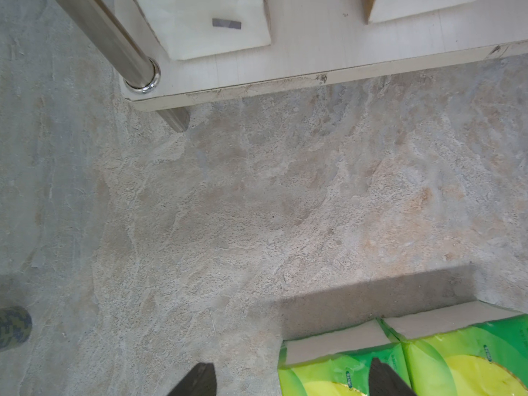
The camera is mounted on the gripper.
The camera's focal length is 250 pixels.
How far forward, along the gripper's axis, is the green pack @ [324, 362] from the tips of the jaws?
Approx. 59 mm.
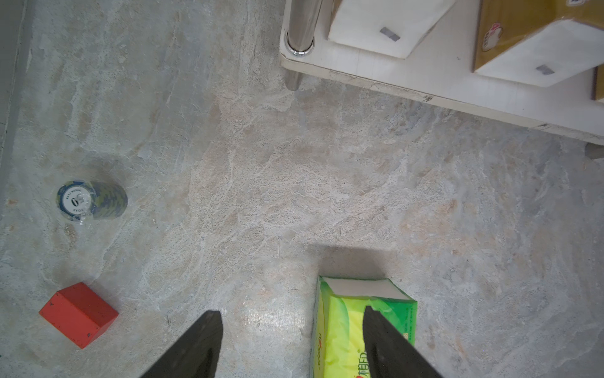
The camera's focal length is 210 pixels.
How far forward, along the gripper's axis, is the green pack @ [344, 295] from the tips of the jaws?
Approx. 89 mm.
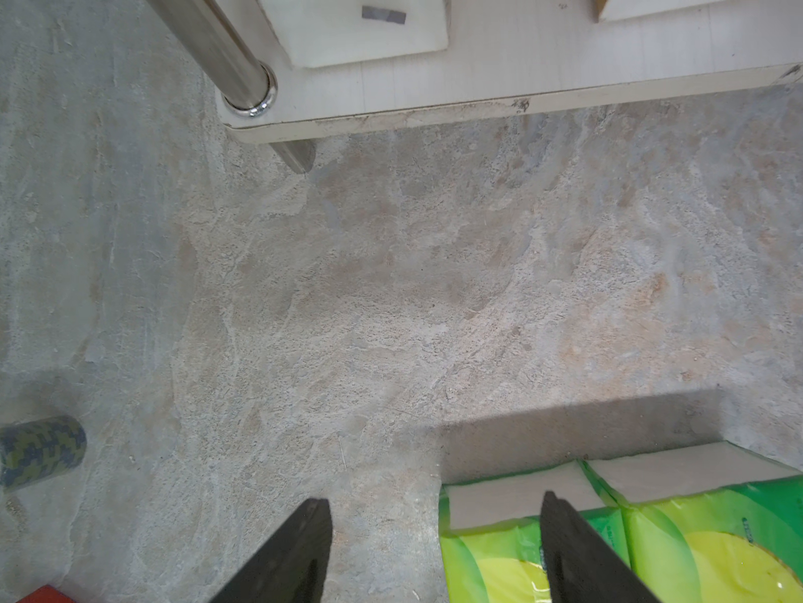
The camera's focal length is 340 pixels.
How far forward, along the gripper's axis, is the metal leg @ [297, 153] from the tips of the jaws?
Approx. 188 mm.
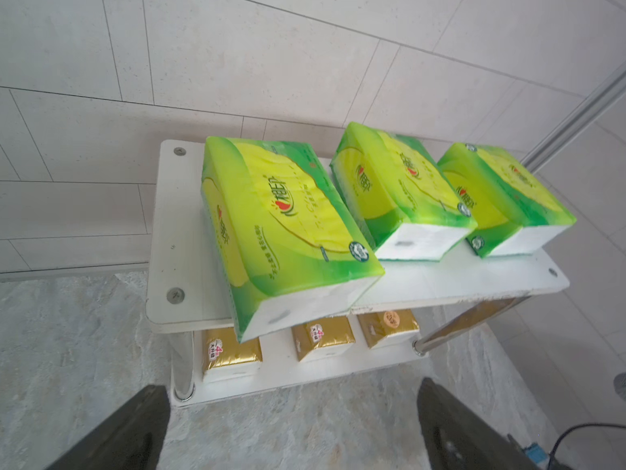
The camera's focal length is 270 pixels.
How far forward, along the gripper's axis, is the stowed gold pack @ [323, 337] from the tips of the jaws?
Approx. 257 mm.
